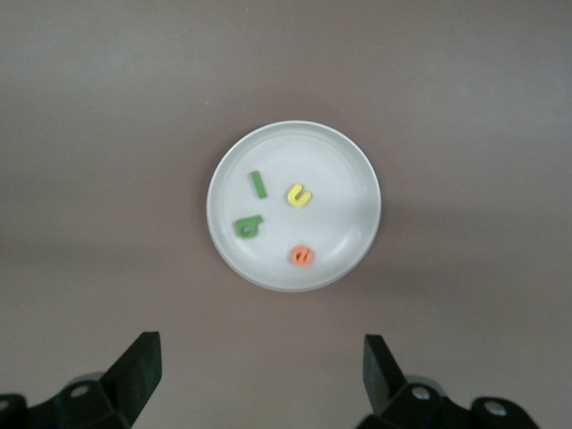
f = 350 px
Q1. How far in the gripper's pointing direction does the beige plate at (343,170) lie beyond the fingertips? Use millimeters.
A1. 250 mm.

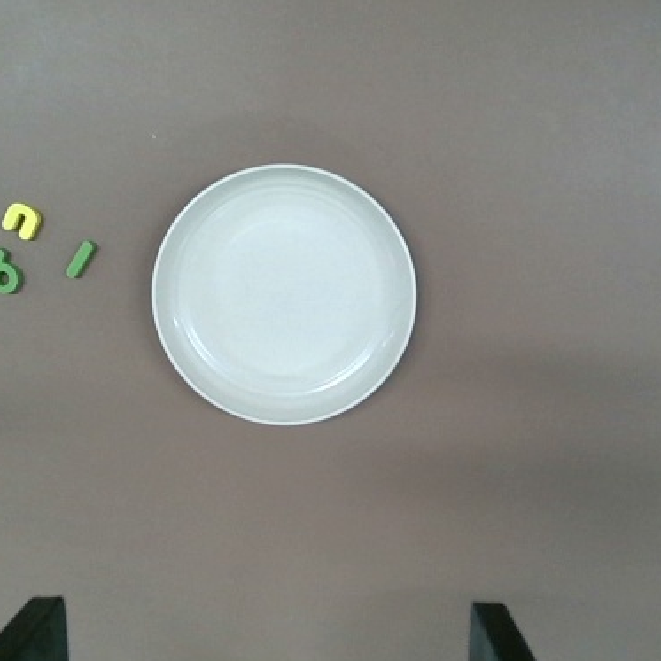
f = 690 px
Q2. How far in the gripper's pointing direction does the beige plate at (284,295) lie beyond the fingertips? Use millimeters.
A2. 384 mm.

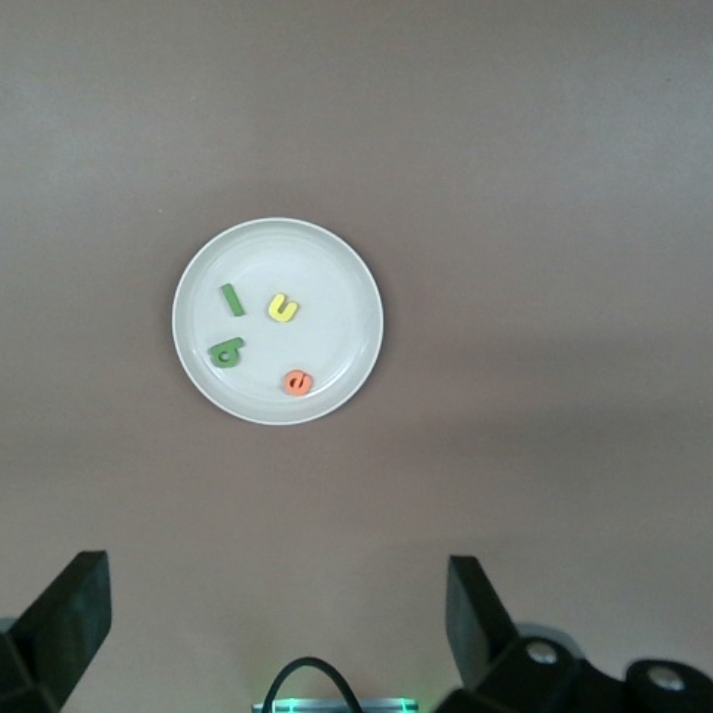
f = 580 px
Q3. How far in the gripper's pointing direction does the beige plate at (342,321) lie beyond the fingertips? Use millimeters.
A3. 407 mm.

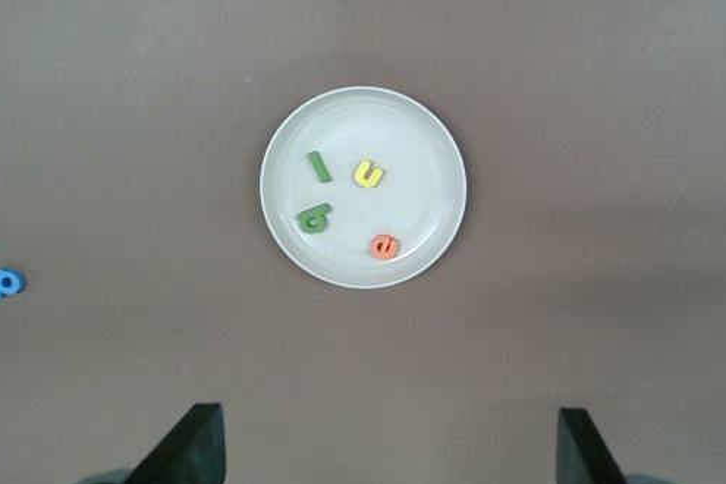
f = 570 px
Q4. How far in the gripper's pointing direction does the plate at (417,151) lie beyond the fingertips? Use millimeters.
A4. 409 mm.

